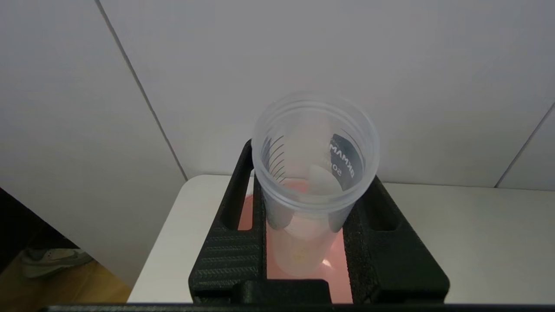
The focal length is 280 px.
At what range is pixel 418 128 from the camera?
29.3 centimetres

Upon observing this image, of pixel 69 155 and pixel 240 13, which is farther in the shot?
pixel 69 155

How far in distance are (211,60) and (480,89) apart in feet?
0.819

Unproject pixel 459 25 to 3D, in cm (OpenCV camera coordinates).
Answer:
(14.4, -10.0, 21.6)

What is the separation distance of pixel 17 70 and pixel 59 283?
118.2cm

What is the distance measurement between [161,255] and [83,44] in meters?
0.241

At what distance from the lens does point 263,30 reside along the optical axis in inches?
9.47

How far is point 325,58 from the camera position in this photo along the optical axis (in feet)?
0.822

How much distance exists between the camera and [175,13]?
0.239 meters

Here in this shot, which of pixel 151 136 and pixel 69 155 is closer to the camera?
pixel 151 136

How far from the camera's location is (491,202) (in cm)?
32.5

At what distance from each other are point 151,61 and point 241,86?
92mm

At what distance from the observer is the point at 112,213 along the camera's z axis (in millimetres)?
536

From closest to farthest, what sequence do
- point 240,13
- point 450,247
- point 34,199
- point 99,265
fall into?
1. point 240,13
2. point 450,247
3. point 34,199
4. point 99,265

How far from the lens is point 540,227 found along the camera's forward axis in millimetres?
299

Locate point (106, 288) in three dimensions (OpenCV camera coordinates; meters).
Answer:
(-0.658, 0.527, 1.085)

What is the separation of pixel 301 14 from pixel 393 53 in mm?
85

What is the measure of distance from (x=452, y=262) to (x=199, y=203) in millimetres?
301

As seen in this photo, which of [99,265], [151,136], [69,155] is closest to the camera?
[151,136]

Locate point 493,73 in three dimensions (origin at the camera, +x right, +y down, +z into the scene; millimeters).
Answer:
(189, -69, 239)

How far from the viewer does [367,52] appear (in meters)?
0.241

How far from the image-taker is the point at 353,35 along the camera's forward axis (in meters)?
0.232

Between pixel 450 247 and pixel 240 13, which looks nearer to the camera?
pixel 240 13
